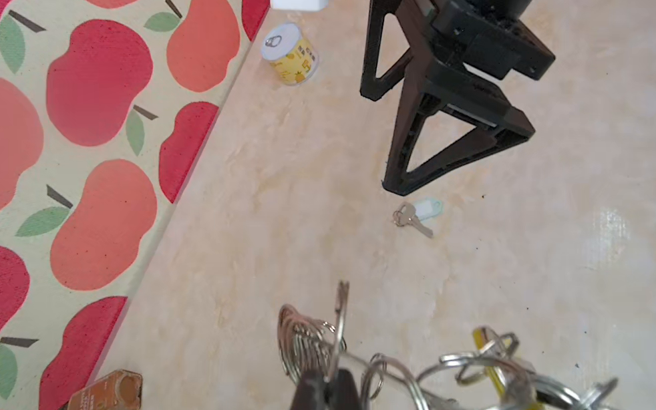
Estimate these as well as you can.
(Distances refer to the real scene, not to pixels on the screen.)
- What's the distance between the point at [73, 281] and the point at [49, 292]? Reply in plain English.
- Measured point to point, the point at [73, 281] and the point at [49, 292] are 3.3 cm apart.
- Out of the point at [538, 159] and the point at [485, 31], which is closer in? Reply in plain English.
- When the point at [538, 159] and the point at [485, 31] are compared by distance to the camera, the closer is the point at [485, 31].
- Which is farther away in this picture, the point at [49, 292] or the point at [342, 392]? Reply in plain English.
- Of the point at [49, 292] and the point at [342, 392], the one sitting further away is the point at [49, 292].
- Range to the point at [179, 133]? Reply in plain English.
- The distance from the camera to the point at [179, 133] is 77.5 cm.
